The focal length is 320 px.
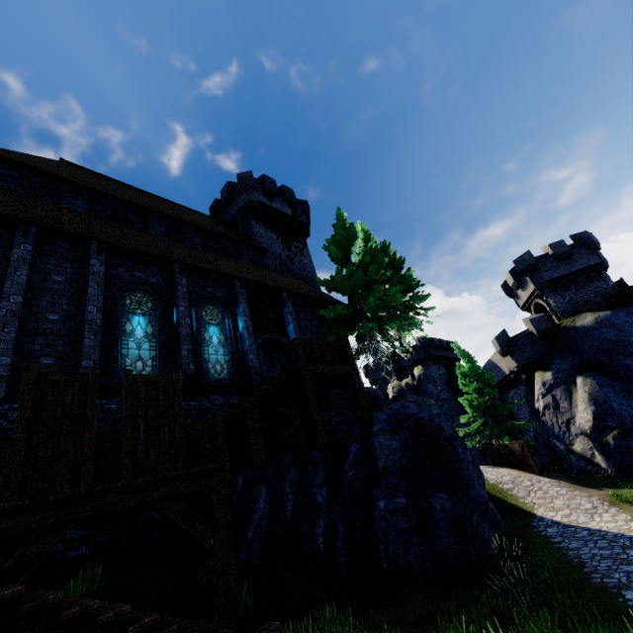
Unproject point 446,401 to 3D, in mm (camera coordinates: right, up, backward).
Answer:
(16669, -10838, -40562)

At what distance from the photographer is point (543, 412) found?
2430 cm

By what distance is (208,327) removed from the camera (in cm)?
1381

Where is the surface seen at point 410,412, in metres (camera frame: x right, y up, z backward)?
(3.74, -3.82, -12.55)

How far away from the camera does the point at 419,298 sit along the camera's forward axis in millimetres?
21562

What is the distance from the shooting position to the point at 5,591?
3.28 meters

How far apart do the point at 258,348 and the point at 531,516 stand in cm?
1496

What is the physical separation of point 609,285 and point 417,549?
94.9ft

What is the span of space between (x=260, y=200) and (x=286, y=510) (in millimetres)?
23223

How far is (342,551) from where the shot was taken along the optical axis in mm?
10953

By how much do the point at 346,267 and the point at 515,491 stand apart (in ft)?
50.4

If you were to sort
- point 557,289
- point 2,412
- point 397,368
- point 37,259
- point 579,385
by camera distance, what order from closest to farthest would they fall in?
point 2,412 < point 37,259 < point 579,385 < point 557,289 < point 397,368

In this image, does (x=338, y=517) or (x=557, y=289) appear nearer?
(x=338, y=517)

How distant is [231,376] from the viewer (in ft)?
44.0

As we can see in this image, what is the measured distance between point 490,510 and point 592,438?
13.5 meters

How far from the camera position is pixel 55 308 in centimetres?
1016

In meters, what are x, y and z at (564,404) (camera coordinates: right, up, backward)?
(18.00, -6.36, -23.00)

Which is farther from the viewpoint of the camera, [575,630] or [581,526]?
[581,526]

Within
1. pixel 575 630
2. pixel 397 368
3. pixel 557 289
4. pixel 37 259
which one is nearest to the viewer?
pixel 575 630

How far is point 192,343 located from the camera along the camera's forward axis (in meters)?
12.8

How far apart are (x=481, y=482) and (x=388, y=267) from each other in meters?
14.3

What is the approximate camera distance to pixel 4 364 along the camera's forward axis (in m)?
8.33

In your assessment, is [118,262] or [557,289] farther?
[557,289]
